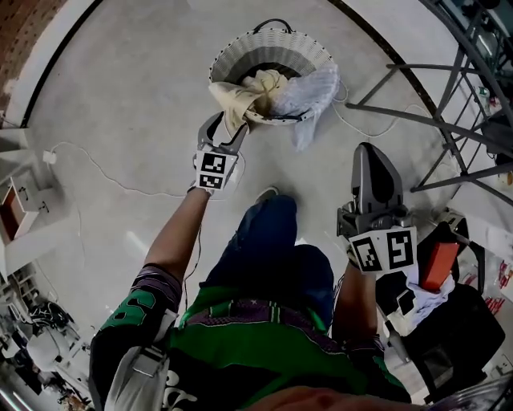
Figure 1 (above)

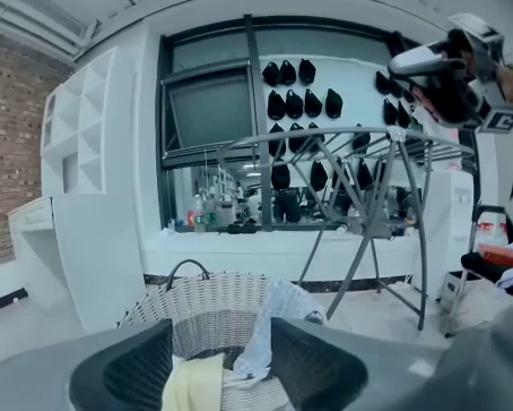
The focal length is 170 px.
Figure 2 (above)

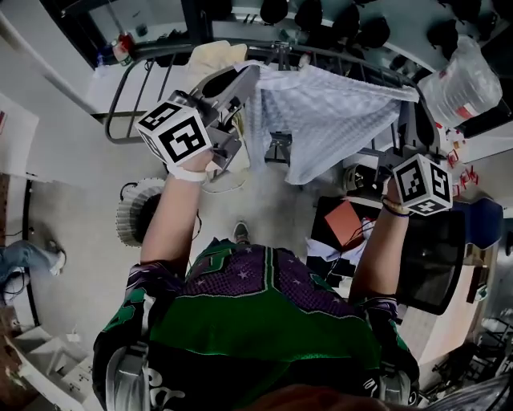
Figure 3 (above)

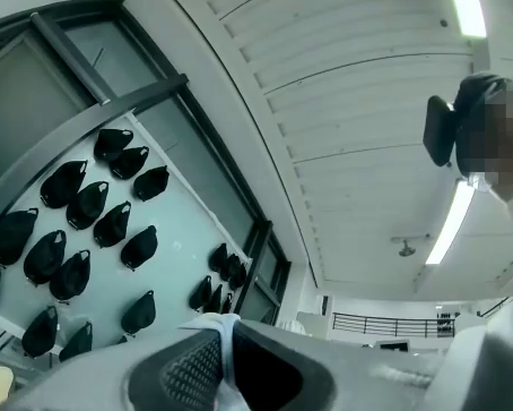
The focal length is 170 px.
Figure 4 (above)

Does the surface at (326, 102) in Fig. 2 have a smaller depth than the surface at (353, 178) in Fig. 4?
yep
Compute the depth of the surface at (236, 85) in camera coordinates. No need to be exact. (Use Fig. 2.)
~5 ft
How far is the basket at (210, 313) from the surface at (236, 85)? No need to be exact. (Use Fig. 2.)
~6 ft
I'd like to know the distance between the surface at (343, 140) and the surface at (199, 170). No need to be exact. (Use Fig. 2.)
~4 ft
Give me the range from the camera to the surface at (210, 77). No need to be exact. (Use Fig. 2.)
~5 ft
